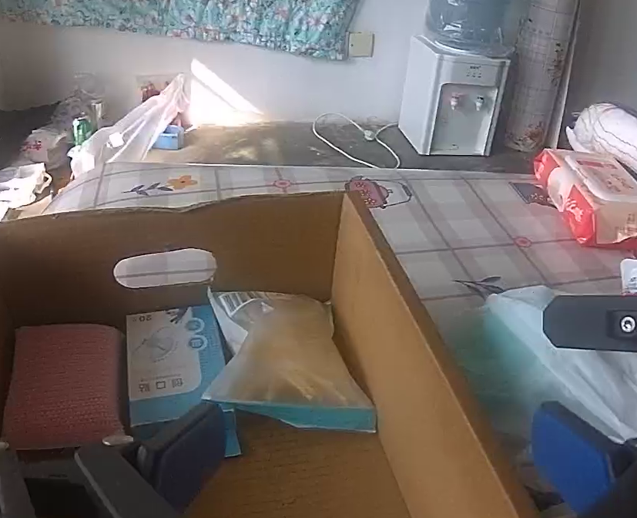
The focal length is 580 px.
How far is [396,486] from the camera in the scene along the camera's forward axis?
0.349 meters

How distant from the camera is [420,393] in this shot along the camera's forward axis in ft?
0.990

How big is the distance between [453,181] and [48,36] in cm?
154.9

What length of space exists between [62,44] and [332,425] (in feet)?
5.774

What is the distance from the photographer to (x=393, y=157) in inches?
71.98

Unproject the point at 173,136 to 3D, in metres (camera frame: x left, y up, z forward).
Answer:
(0.464, 0.386, 1.762)

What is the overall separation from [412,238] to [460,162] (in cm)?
132.7

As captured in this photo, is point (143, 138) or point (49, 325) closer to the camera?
point (49, 325)

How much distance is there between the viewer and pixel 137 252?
0.404m

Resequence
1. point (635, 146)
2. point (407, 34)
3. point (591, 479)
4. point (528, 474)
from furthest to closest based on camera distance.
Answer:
1. point (407, 34)
2. point (635, 146)
3. point (528, 474)
4. point (591, 479)

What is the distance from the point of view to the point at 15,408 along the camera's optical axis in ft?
1.108

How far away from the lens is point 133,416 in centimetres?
35.1

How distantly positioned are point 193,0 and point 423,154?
35.87 inches

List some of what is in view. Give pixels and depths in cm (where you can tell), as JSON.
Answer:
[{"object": "open cardboard box", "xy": [436, 368], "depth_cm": 28.4}, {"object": "blue mask pack", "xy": [170, 360], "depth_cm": 39.3}, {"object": "pink knitted cloth", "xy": [66, 383], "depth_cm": 35.6}, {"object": "clear bag", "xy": [290, 360]}, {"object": "water dispenser", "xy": [459, 98]}]

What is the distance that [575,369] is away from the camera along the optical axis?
300 millimetres

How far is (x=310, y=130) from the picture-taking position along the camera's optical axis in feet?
6.406

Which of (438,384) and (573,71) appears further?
(573,71)

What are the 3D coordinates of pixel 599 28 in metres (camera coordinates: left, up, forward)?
(-1.031, 0.881, 1.846)
